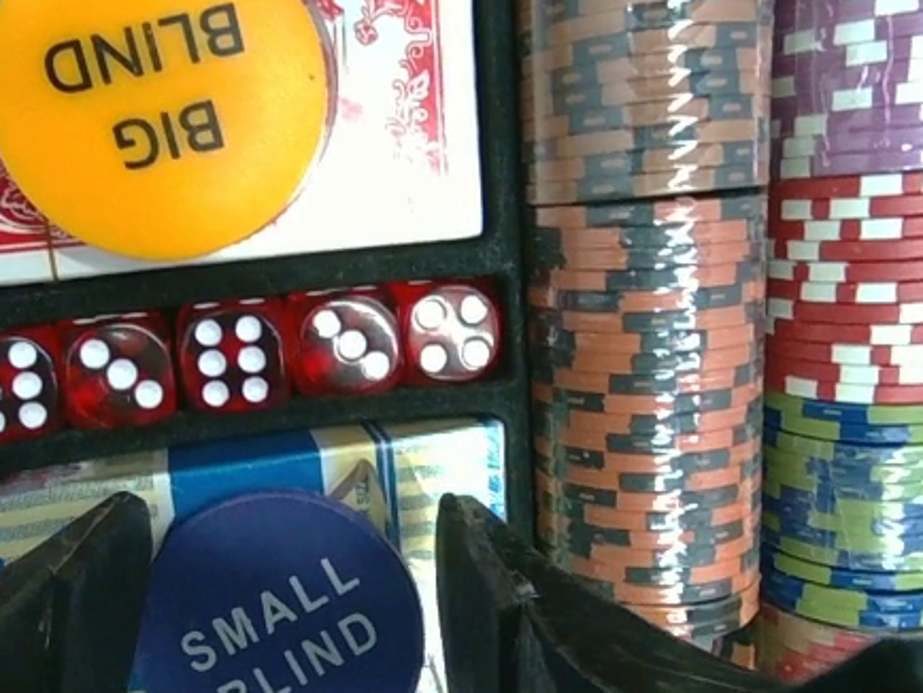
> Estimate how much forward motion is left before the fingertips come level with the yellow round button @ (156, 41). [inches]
about 1.6 inches
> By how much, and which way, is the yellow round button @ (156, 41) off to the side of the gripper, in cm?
left: 1.7 centimeters
